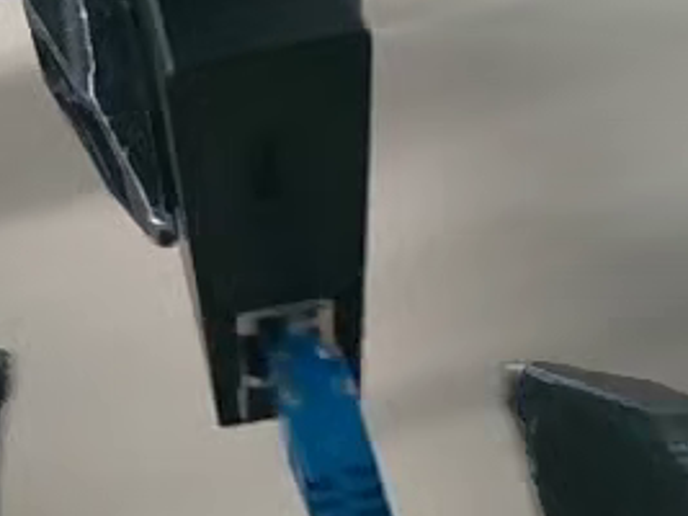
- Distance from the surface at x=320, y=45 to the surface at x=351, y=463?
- About 40 mm.
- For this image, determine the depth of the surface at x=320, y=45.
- About 96 mm.
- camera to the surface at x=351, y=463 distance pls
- About 98 mm.
